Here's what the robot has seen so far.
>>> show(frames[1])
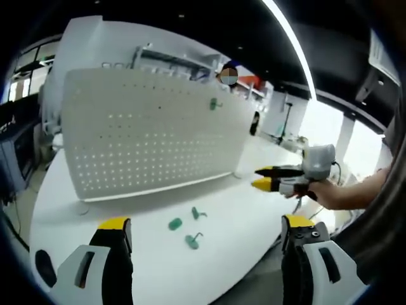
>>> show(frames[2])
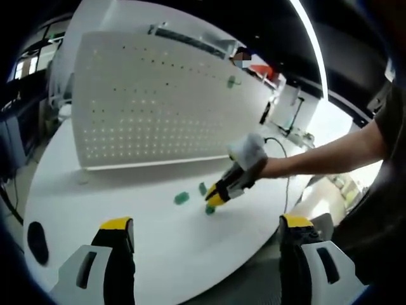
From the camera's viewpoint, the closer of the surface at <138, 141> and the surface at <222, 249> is the surface at <222, 249>.
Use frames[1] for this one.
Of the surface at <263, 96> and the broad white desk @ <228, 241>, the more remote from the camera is the surface at <263, 96>.
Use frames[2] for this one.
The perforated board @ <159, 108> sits 1.1 feet from the camera.
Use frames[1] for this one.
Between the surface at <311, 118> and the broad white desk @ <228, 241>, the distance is 17.7 feet.
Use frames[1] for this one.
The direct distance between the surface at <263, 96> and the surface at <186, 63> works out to 10.1 feet.
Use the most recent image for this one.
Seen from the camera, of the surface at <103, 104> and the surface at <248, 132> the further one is the surface at <248, 132>.
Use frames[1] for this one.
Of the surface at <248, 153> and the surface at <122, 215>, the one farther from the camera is the surface at <248, 153>.
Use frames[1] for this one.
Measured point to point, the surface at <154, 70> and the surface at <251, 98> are 10.4 feet apart.
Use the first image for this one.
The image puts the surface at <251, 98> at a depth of 12.7 feet.
